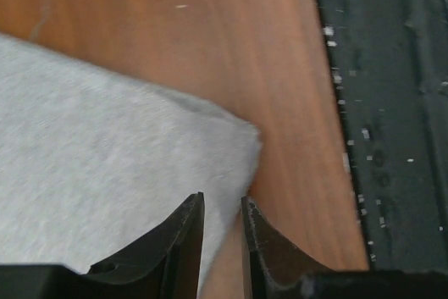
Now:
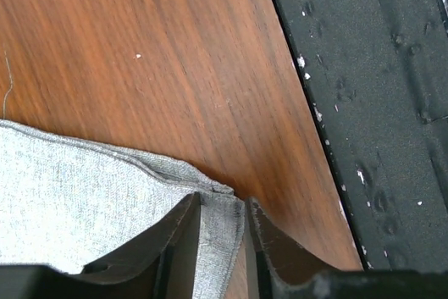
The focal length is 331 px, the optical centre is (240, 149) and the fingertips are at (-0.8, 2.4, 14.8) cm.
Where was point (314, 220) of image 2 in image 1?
[322, 169]
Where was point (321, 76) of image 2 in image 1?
[344, 45]
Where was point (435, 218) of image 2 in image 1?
[421, 174]
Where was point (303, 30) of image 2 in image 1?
[333, 4]
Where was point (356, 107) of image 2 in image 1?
[369, 75]
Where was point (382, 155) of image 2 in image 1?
[384, 118]
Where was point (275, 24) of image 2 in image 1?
out of view
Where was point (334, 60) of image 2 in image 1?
[355, 33]
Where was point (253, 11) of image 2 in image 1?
out of view
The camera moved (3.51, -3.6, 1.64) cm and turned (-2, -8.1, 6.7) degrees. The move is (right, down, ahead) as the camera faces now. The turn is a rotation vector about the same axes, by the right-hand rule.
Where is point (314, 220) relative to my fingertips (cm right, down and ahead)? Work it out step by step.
Match in image 1: (322, 169)
Lens distortion: small
Without the rotation = (322, 169) rotated by (2, 8.1, -6.7) degrees = (375, 145)
Disparity in y = 145 - 220 = -75 px
Pixels from centre = 145 - 149 = -4 px
Depth = (focal length * move down - pixels from centre * move ahead) / disparity = (331 * (-3.6) - (-4) * 1.64) / (-75) = (-1191.6 - (-6.56)) / (-75) = -1185.04 / (-75) = 15.8 cm
Right of the camera = (x - centre x) * depth / focal length = (314 - 240) * 15.8 / 331 = 3.5 cm
Down from the camera = (y - centre y) * depth / focal length = (220 - 149) * 15.8 / 331 = 3.4 cm
Offset = (right, down, depth) - fingertips = (3.5, 3.4, 15.8) - (-0.8, 2.4, 14.8) = (4.3, 1.0, 1.0) cm
Is that point where the fingertips would close? maybe
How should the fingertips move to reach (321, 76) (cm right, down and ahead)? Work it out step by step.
Match in image 1: (344, 45)
Lens distortion: small
Without the rotation = (344, 45) rotated by (2, 8.1, -6.7) degrees = (385, 11)
Disparity in y = 11 - 76 = -65 px
Pixels from centre = 11 - 149 = -138 px
Depth = (focal length * move down - pixels from centre * move ahead) / disparity = (331 * (-3.6) - (-138) * 1.64) / (-65) = (-1191.6 - (-226.32)) / (-65) = -965.28 / (-65) = 14.9 cm
Right of the camera = (x - centre x) * depth / focal length = (321 - 240) * 14.9 / 331 = 3.6 cm
Down from the camera = (y - centre y) * depth / focal length = (76 - 149) * 14.9 / 331 = -3.3 cm
Offset = (right, down, depth) - fingertips = (3.6, -3.3, 14.9) - (-0.8, 2.4, 14.8) = (4.4, -5.7, 0.1) cm
Is that point where the fingertips would close? no
